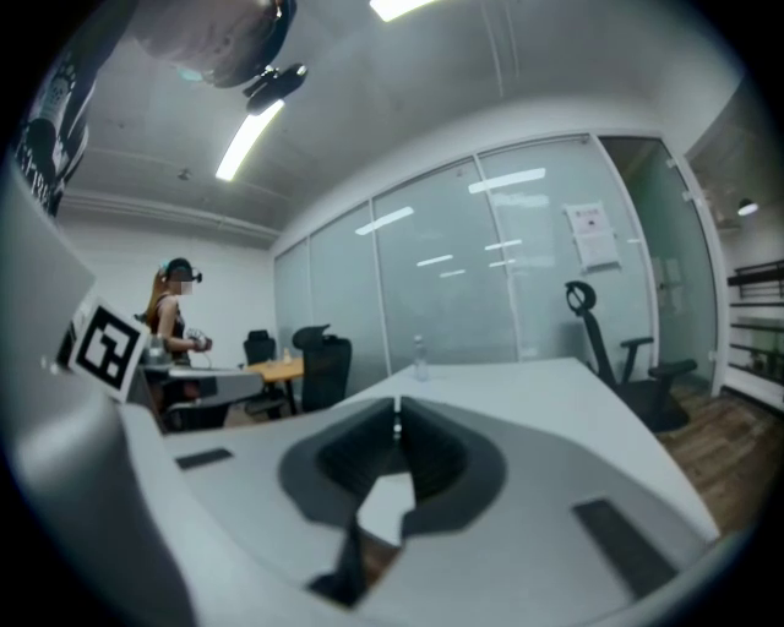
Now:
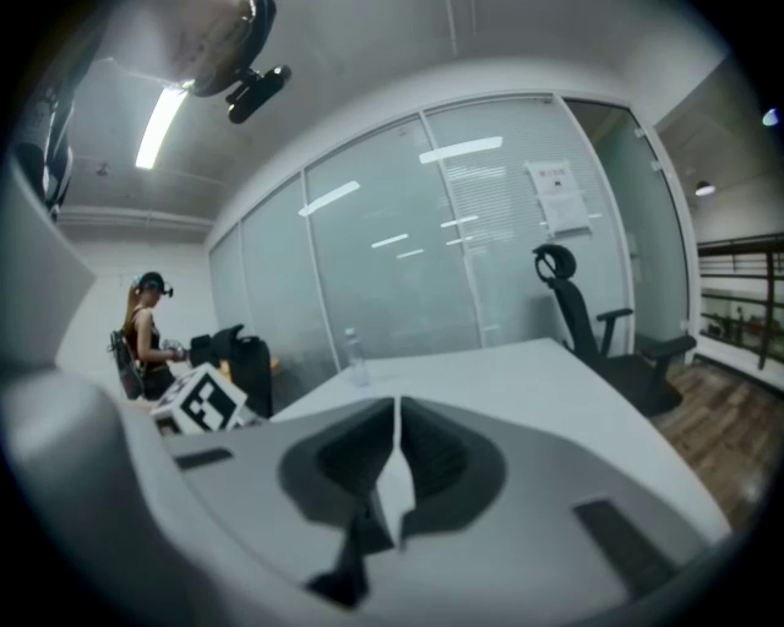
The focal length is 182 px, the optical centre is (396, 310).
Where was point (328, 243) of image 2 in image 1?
[392, 264]
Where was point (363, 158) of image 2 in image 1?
[424, 194]
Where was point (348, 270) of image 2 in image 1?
[408, 288]
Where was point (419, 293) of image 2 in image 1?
[468, 313]
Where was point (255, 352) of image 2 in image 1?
[336, 349]
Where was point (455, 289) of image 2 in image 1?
[498, 312]
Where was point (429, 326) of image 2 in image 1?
[474, 341]
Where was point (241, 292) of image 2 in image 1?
[305, 296]
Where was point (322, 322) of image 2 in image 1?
[380, 330]
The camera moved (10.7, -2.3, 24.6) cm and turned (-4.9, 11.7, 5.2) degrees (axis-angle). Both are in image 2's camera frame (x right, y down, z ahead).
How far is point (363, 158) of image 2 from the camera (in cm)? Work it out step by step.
Match in image 1: (424, 194)
Lens distortion: too large to triangulate
Estimated depth ≈ 112.1 cm
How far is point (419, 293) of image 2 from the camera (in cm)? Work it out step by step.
Match in image 1: (468, 313)
Lens distortion: small
Corrected for the turn = (468, 313) rotated by (4.9, -11.7, -5.2) degrees = (427, 293)
Disparity in x = 427 − 419 = 8 px, too small to triangulate
Estimated depth ≈ 113.0 cm
